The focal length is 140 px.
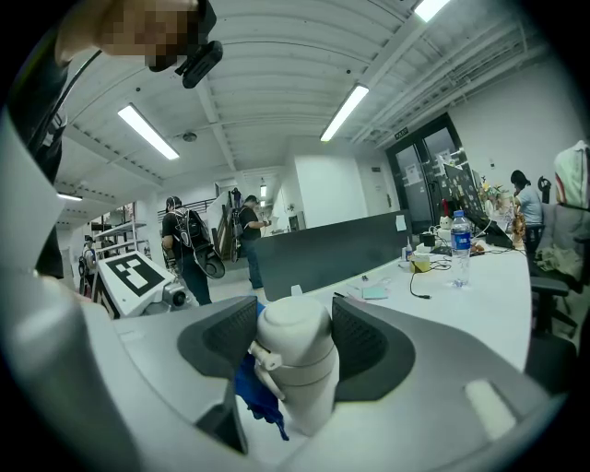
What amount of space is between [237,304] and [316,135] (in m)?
3.40

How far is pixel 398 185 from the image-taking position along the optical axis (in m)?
3.10

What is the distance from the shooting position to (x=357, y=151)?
9.550 ft

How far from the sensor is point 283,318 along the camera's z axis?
0.279 feet

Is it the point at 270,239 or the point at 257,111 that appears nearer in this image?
the point at 270,239

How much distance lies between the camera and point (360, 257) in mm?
572

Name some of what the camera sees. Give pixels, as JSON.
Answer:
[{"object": "cloth", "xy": [253, 392]}, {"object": "drink container", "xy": [295, 369]}]

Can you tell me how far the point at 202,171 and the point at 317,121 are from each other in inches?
119.50

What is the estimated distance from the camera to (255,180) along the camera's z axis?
157.89 inches

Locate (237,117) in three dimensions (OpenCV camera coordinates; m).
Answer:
(-0.920, -1.857, 1.774)

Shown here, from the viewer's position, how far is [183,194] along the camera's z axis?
3402mm

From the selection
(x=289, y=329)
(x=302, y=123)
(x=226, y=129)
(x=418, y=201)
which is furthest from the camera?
(x=418, y=201)

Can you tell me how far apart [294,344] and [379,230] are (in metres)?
0.66

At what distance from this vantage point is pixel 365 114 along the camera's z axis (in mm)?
2041

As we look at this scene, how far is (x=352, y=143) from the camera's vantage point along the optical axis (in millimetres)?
2865

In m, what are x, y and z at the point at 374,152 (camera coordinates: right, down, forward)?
(2.082, -2.090, 3.047)

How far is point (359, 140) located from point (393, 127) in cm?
89.5

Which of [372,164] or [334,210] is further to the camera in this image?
[372,164]
